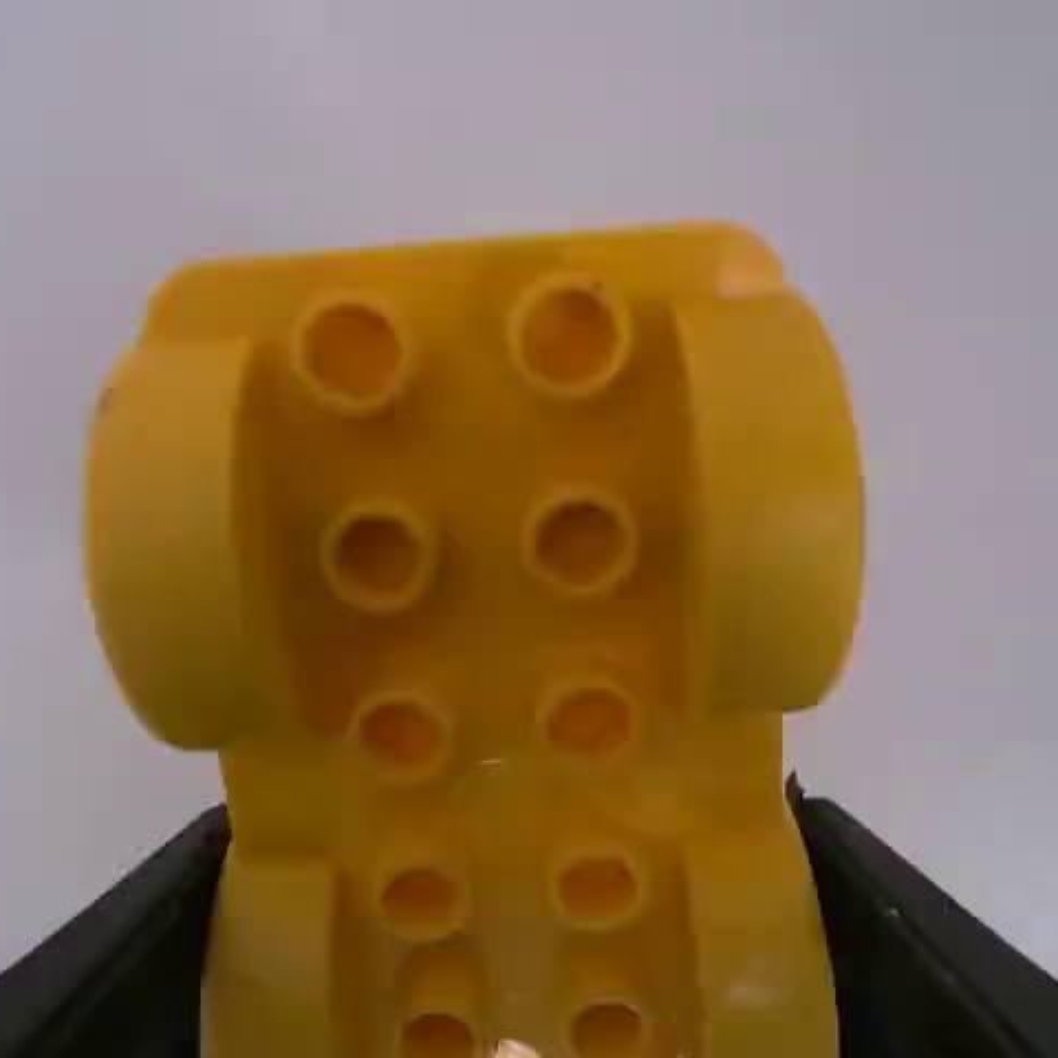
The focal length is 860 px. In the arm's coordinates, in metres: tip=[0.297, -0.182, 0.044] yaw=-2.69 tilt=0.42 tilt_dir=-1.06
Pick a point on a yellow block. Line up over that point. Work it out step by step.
Yellow block: pixel (481, 640)
Spot straight below the gripper: (523, 849)
Error right in the picture ≈ -0.003 m
Error up in the picture ≈ 0.027 m
Picture right, in the arm's axes = (cos(yaw), sin(yaw)) = (cos(-2.69), sin(-2.69)) = (-0.900, -0.436)
Picture up, in the arm's axes = (-sin(yaw), cos(yaw)) = (0.436, -0.900)
Move = error right * picture right + error up * picture up = -0.003 * (-0.900, -0.436) + 0.027 * (0.436, -0.900) = (0.014, -0.023) m
Goal = tip + move = (0.297, -0.182) + (0.014, -0.023) = (0.311, -0.205) m
Length of the move = sqrt(0.014^2 + (-0.023)^2) = 0.027 m
Lined up to begin with (within 0.02 m)? 0.027 >= 0.02, so no
